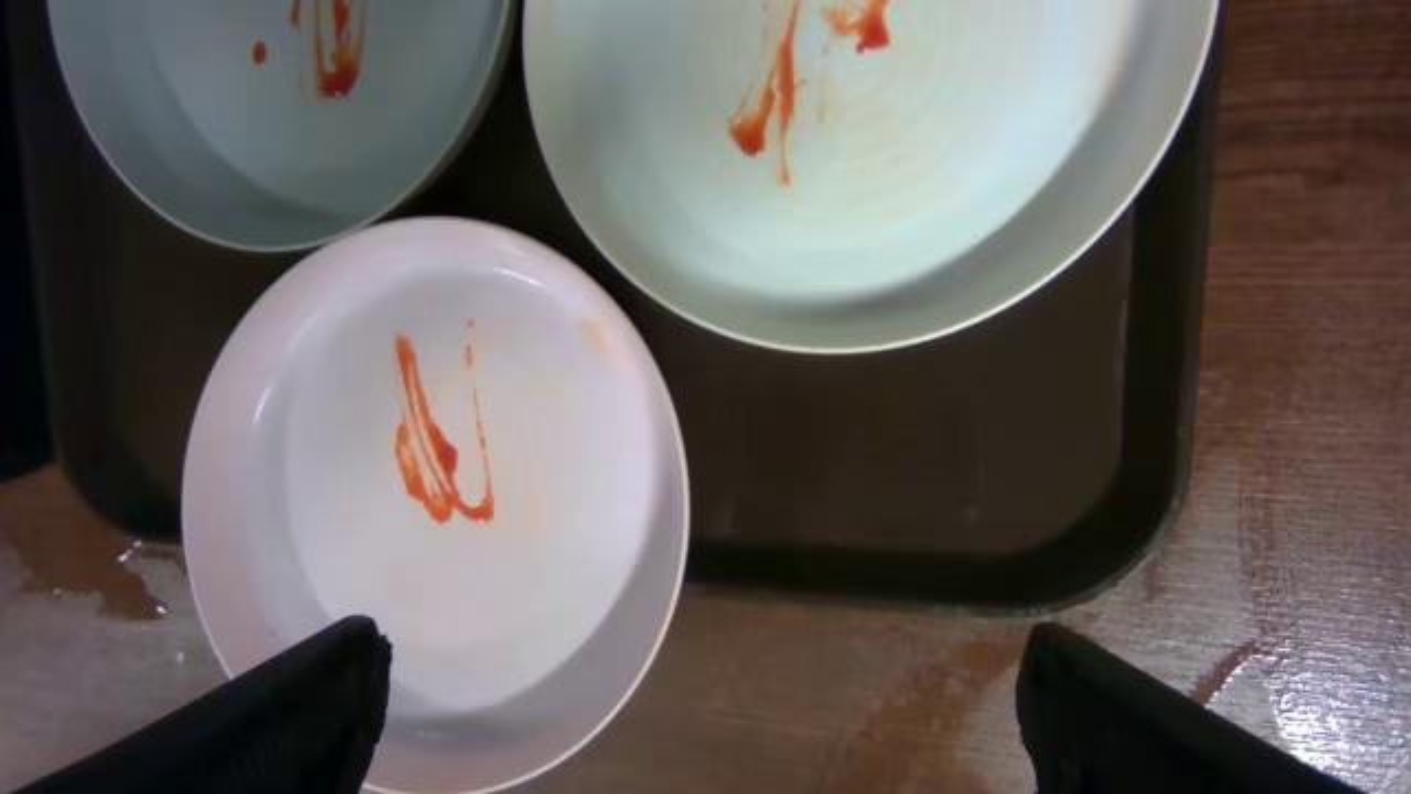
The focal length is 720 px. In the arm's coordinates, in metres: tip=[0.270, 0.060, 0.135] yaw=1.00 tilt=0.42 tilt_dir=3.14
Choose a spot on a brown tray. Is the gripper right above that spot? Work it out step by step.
Brown tray: at (927, 486)
Spot straight below the gripper: (801, 468)
Offset right in the picture: about 0.039 m
Offset up in the picture: about -0.003 m
Picture right, in the arm's axes = (cos(yaw), sin(yaw)) = (cos(1.00), sin(1.00)) = (0.540, 0.841)
Picture up, in the arm's axes = (-sin(yaw), cos(yaw)) = (-0.841, 0.540)
Move = offset right * picture right + offset up * picture up = 0.039 * (0.540, 0.841) + (-0.003) * (-0.841, 0.540) = (0.024, 0.031) m
New position = tip + move = (0.270, 0.060) + (0.024, 0.031) = (0.294, 0.091) m
Distance to move = sqrt(0.024^2 + 0.031^2) = 0.039 m
Lined up (within 0.02 m)? 0.039 >= 0.02, so no
